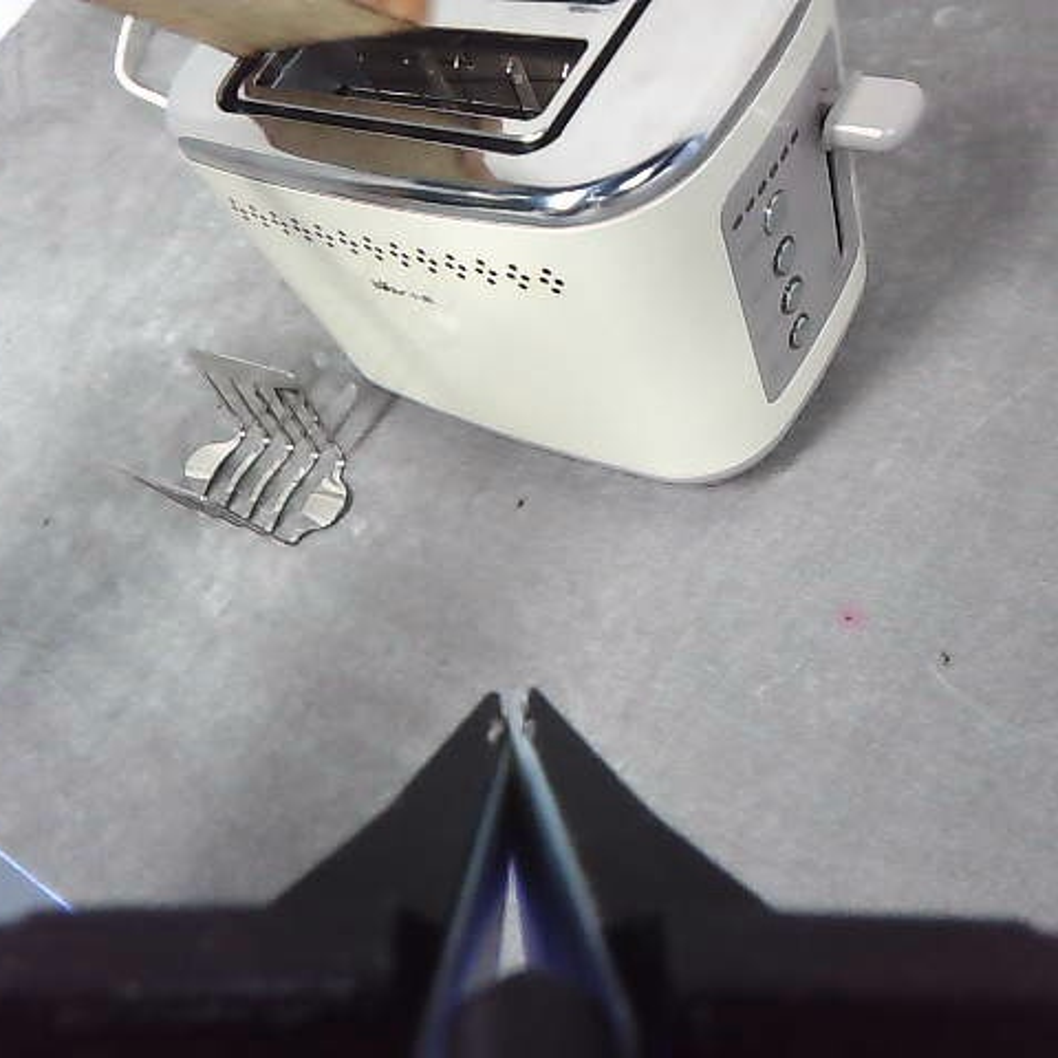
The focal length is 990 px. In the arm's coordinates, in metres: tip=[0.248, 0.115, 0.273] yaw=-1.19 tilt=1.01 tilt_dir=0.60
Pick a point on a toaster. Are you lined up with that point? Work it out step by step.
Toaster: at (563, 245)
Going straight down, the gripper lands at: (754, 1046)
Gap right in the image ≈ -0.014 m
Gap up in the image ≈ 0.199 m
Image right, in the arm's axes = (cos(yaw), sin(yaw)) = (cos(-1.19), sin(-1.19)) = (0.372, -0.928)
Image up, in the arm's axes = (-sin(yaw), cos(yaw)) = (0.928, 0.372)
Move = gap right * image right + gap up * image up = -0.014 * (0.372, -0.928) + 0.199 * (0.928, 0.372) = (0.179, 0.087) m
New position = tip + move = (0.248, 0.115) + (0.179, 0.087) = (0.427, 0.202) m
Length of the move = sqrt(0.179^2 + 0.087^2) = 0.199 m
Lined up (within 0.02 m)? 0.199 >= 0.02, so no
